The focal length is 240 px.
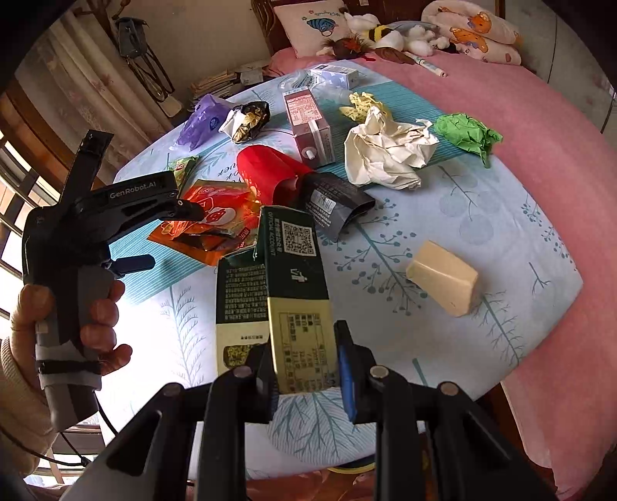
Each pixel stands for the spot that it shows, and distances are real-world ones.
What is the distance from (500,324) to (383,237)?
13.5 centimetres

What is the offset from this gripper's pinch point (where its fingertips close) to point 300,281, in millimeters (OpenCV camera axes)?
(-5, -29, -25)

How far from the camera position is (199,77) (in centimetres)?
86.3

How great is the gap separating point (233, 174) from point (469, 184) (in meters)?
0.289

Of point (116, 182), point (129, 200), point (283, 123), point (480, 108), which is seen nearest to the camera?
point (129, 200)

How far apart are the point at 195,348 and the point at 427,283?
212 millimetres

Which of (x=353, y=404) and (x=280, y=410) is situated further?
(x=280, y=410)

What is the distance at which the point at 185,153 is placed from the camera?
1.148 ft

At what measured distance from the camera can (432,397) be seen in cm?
6.3

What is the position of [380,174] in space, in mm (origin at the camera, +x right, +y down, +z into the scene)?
(66, -83, 199)

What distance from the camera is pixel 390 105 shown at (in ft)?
0.945

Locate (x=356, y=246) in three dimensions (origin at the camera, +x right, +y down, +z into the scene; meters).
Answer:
(0.042, -0.017, 0.205)

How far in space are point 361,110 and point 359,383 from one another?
10.90 inches

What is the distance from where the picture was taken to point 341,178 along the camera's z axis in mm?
225

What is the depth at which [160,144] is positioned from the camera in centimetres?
41.1

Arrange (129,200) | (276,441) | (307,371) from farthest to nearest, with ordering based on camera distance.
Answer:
(276,441) → (129,200) → (307,371)

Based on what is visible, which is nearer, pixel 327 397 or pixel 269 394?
pixel 269 394

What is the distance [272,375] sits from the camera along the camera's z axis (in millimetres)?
78

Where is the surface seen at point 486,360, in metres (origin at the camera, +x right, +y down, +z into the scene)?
(0.143, 0.077, 0.139)

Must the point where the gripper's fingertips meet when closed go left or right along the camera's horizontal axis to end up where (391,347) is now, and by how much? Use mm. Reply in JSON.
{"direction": "right", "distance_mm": 62}

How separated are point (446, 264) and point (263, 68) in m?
1.250

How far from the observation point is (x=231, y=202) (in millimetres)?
236

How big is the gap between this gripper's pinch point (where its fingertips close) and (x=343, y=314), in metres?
0.061

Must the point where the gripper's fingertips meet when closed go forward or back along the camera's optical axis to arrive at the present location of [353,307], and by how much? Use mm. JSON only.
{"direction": "forward", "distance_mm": 55}

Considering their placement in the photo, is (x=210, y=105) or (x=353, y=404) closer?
(x=353, y=404)

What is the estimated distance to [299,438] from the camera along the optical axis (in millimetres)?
149

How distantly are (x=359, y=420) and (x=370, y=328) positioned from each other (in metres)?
0.116
